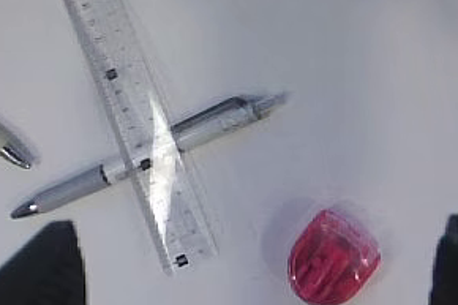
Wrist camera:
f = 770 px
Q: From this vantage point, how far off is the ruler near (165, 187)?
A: 390 mm
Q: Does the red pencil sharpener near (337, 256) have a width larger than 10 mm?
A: yes
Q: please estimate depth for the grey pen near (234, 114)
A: 381 mm
